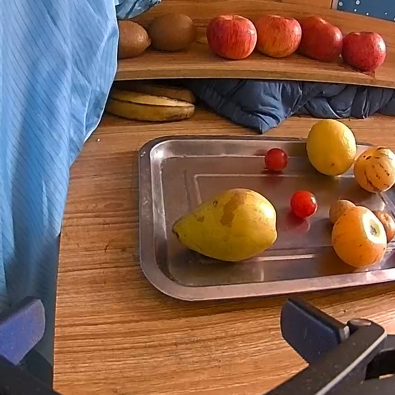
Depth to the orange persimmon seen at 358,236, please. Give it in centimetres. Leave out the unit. 27.0
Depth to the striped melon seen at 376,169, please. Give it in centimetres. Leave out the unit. 34.8
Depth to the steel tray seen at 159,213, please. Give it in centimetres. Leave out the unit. 31.3
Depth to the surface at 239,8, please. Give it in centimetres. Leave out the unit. 48.0
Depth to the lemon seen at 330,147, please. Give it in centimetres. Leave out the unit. 36.0
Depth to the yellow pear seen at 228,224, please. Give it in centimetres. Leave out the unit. 25.5
